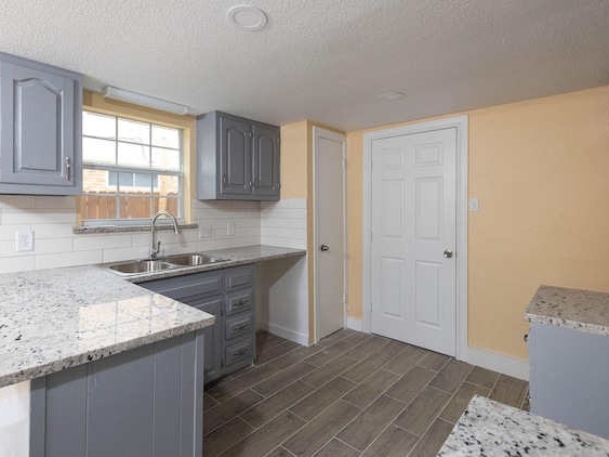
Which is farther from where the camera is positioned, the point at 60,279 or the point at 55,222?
the point at 55,222

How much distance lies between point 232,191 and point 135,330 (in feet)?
6.53

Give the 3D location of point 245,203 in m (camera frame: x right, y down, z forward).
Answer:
(-0.61, -0.26, 3.47)

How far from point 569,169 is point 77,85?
3.32 meters

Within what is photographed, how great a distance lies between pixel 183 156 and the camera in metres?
3.06

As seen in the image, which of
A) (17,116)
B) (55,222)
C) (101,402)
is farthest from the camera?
(55,222)

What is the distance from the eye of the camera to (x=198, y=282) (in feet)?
7.62

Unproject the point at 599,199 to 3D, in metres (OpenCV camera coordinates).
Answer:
(2.01, -0.20, 2.30)

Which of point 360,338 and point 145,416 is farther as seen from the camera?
point 360,338

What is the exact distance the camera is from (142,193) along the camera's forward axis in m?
2.80

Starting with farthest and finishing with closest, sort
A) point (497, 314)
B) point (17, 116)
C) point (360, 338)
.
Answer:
point (360, 338) → point (497, 314) → point (17, 116)

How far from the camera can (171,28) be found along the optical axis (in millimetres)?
1584

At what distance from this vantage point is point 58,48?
1.75 metres

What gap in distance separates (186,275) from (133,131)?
4.36ft

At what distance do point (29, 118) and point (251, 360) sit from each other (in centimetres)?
219

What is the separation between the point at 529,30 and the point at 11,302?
103 inches

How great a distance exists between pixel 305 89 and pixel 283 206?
1.30 metres

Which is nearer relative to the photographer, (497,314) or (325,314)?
(497,314)

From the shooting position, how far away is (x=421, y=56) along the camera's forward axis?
186 centimetres

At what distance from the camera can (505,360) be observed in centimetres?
267

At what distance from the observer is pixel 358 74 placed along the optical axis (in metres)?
2.10

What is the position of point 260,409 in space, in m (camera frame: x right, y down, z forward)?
(-0.29, 1.17, 2.18)

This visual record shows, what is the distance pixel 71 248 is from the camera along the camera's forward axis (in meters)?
2.29
